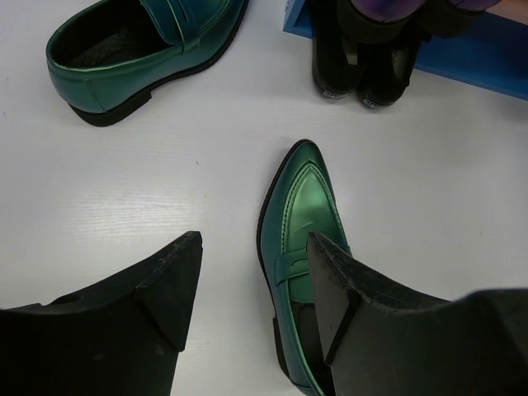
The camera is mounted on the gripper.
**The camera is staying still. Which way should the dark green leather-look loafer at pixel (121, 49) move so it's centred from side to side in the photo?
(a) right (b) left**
(a)

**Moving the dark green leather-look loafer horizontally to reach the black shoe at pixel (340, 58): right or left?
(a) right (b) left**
(a)

